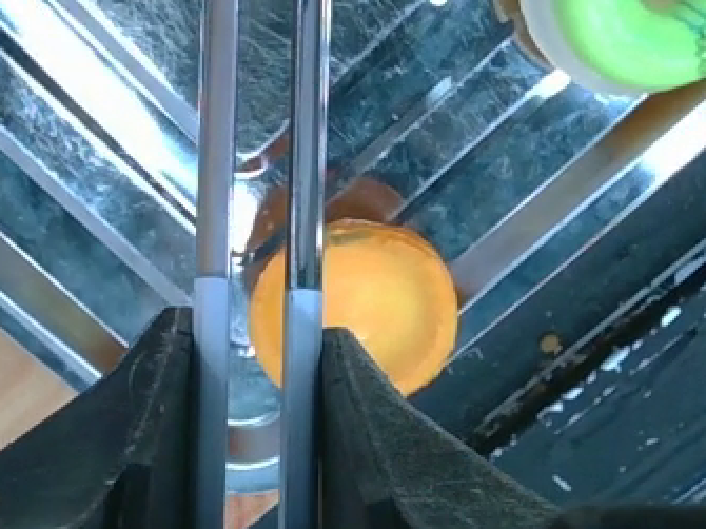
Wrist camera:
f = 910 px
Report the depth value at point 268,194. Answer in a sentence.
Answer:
That's 28.1 cm.
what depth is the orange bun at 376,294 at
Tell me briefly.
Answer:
Depth: 27.0 cm.
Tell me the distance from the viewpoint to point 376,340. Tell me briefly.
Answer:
Close to 27.8 cm.
